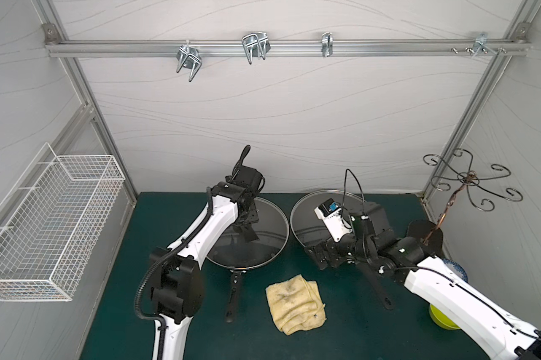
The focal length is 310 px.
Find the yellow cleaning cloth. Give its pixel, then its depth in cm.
(296, 304), 92.4 cm
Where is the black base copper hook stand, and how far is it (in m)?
(464, 176), 0.844 m
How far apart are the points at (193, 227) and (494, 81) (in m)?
0.955
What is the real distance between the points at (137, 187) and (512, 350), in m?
1.230
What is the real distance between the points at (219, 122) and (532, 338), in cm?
93.0
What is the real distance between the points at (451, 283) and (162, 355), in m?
0.543
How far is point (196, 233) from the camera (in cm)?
59.9
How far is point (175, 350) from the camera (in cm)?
61.4
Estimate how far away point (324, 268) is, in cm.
71.9
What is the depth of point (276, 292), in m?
0.949
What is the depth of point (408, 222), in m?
1.145
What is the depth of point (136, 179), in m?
1.208
